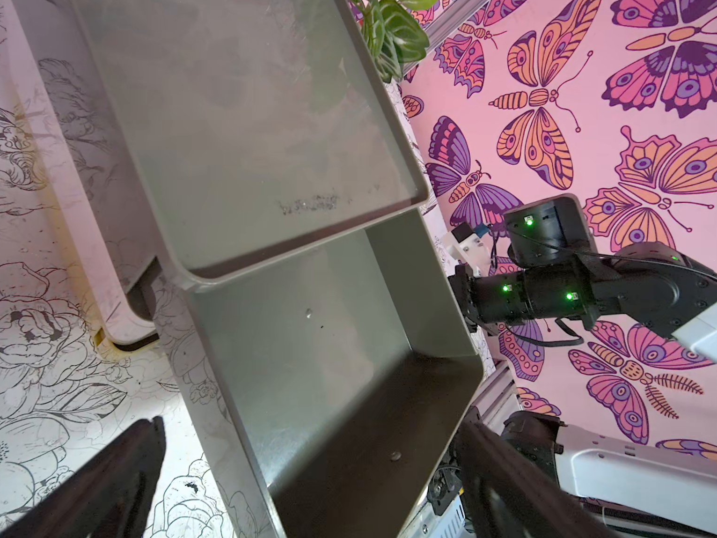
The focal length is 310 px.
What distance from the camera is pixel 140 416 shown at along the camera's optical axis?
242mm

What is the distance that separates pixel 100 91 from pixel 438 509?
1.818 feet

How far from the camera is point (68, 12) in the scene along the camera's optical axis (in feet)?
0.317

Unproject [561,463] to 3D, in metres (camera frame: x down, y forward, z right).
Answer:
(0.215, 0.418, 0.234)

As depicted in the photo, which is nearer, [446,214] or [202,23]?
[202,23]

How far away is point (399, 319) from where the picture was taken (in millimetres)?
292

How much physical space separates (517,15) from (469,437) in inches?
31.75

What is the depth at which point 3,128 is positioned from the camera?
21.9cm

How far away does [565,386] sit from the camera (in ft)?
2.325

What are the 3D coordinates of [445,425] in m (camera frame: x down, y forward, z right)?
(0.096, 0.221, 0.055)

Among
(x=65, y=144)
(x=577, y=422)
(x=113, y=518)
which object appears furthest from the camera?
(x=577, y=422)

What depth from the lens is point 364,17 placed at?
0.870ft

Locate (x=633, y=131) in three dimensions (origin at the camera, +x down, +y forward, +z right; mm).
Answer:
(-216, 593, 450)

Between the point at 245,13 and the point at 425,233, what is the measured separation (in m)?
0.178

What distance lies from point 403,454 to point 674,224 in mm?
628

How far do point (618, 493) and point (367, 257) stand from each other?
0.384 m

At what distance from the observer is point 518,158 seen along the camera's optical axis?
699 millimetres

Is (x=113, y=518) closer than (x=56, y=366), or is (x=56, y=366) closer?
(x=113, y=518)

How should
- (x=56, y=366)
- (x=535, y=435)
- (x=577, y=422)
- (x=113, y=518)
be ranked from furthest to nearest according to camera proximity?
1. (x=577, y=422)
2. (x=535, y=435)
3. (x=56, y=366)
4. (x=113, y=518)

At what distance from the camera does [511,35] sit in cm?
67.1

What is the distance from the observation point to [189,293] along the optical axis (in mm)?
109

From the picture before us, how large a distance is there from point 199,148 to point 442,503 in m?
0.526

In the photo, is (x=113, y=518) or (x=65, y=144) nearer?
(x=113, y=518)
